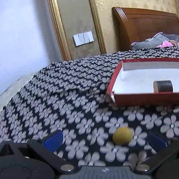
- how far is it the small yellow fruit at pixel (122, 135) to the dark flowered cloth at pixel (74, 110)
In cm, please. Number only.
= 13.7
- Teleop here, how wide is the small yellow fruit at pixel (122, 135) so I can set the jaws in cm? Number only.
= 3.0
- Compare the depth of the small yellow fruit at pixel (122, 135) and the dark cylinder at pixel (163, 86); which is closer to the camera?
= small yellow fruit
